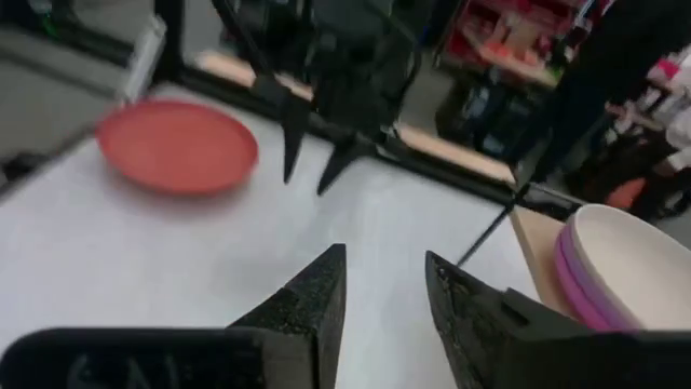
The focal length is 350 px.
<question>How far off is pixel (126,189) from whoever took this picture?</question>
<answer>That's 40.5 cm.</answer>
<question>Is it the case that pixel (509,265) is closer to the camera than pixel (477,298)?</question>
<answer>No.</answer>
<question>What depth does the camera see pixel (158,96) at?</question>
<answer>It's about 54.9 cm away.</answer>
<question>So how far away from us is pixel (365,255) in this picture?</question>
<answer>Approximately 45.4 cm.</answer>
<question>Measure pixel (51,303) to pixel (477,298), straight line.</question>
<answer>Somewhere around 36.8 cm.</answer>
